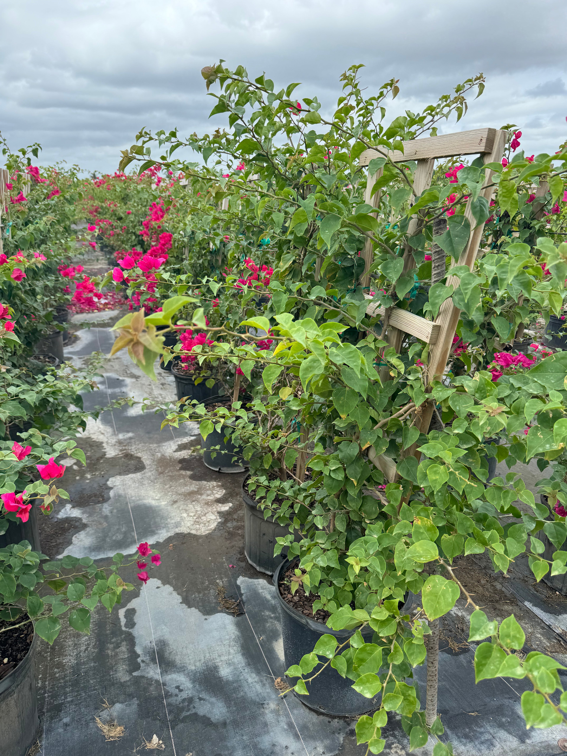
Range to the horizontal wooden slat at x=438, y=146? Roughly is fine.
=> around 156 cm
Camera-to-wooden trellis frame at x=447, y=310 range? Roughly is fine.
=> around 159 cm
